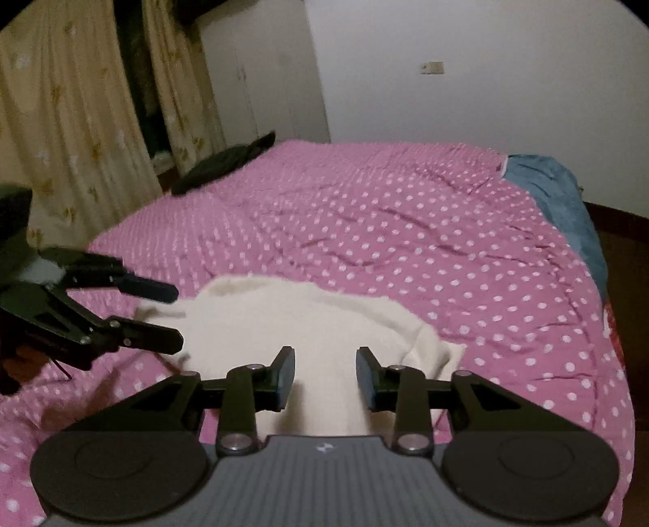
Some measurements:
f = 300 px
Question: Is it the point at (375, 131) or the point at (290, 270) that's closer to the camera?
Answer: When the point at (375, 131) and the point at (290, 270) are compared by distance to the camera, the closer is the point at (290, 270).

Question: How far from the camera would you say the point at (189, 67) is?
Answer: The distance between the camera and the point at (189, 67) comes out to 1.77 metres.

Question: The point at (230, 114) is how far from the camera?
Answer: The point at (230, 114) sits 2.05 metres from the camera.

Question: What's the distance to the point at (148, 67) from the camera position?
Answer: The distance from the camera to the point at (148, 67) is 1.83 metres.

